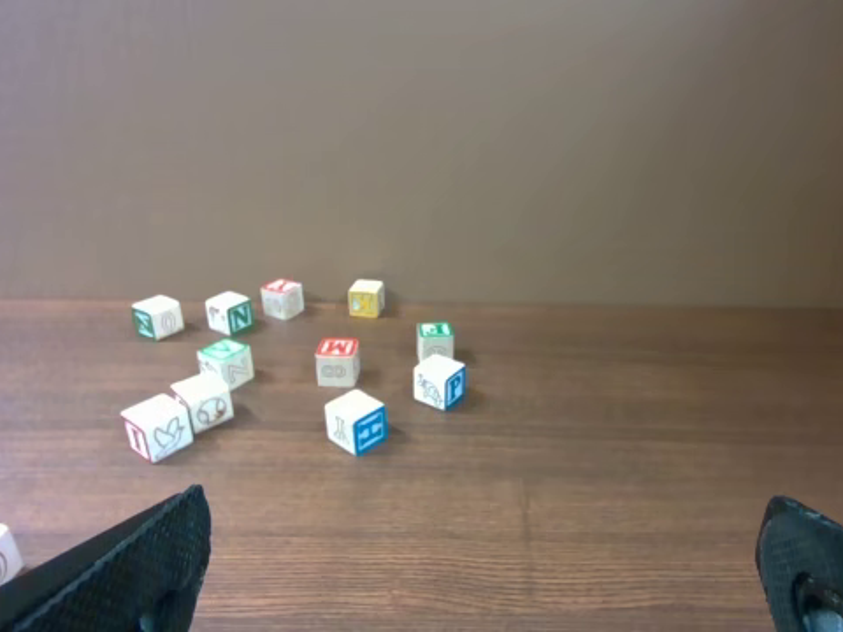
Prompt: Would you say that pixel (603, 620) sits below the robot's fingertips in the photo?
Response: Yes

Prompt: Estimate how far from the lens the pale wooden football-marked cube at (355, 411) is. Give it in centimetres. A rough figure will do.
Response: 40 centimetres

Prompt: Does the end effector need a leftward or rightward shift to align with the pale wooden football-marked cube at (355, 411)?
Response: Left

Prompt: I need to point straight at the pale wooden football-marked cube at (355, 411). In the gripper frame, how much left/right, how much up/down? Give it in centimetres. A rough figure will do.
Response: Left 9 centimetres, down 15 centimetres

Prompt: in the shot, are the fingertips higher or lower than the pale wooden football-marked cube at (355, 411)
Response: Lower

